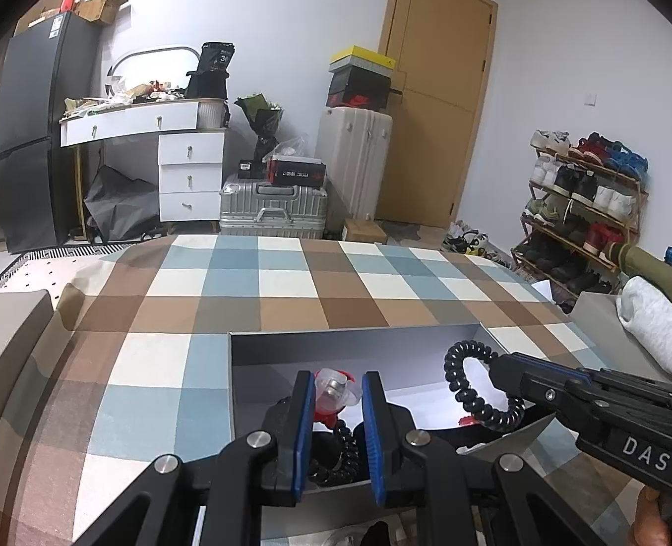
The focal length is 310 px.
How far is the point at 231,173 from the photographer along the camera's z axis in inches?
59.74

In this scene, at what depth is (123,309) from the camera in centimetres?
25.5

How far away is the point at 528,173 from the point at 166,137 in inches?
83.78

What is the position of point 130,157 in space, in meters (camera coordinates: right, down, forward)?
(-1.326, -0.790, 1.558)

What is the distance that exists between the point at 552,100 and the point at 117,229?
2.694m

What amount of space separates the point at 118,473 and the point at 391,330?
0.200 metres

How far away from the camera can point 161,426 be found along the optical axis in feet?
0.521

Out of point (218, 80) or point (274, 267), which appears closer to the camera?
point (274, 267)

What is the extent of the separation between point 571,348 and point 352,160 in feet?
4.517

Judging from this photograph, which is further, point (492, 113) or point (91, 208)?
point (492, 113)

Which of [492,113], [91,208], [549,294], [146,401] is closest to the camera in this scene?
[146,401]

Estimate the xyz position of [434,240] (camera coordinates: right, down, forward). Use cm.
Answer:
(69.5, -24.2, 209.1)

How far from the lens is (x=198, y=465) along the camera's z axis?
0.218ft

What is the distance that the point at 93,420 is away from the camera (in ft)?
0.470

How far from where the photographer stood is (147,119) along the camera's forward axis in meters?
1.142

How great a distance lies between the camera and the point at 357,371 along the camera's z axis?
202 mm

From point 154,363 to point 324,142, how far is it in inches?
65.80

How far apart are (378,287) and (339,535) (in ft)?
0.976

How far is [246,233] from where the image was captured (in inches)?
52.49

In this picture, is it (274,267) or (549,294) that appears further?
(549,294)

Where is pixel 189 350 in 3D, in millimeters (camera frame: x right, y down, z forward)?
(-123, 62, 229)

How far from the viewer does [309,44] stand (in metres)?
1.524

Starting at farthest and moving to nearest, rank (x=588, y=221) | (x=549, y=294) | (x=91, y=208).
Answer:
(x=91, y=208) > (x=588, y=221) > (x=549, y=294)
